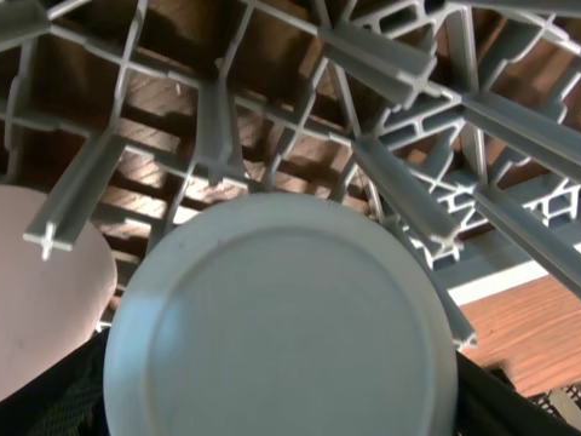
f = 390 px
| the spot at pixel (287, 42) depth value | 6.8 in. |
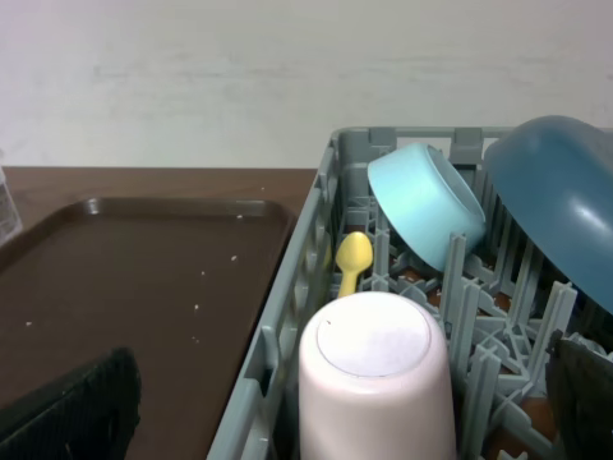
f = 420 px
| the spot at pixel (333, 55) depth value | 21.3 in. |
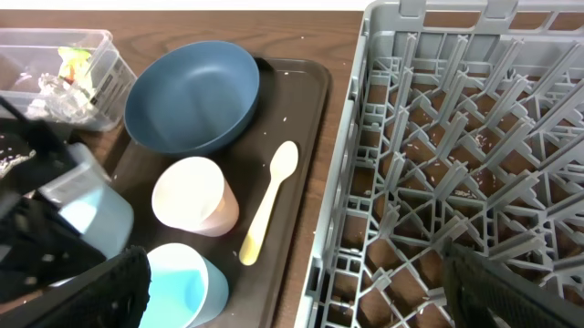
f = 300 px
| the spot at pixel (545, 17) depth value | 13.2 in. |
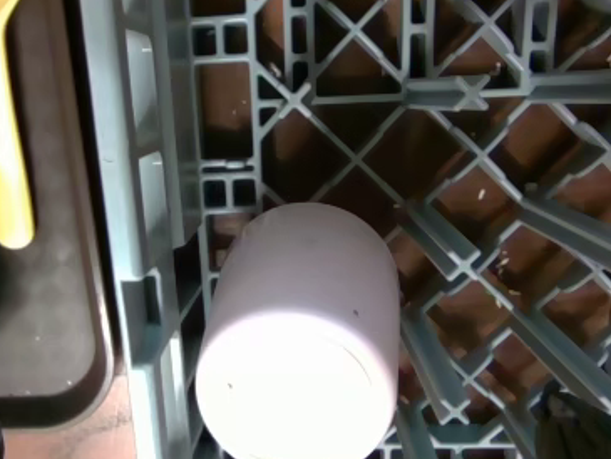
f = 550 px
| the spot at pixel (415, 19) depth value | 9.3 in. |
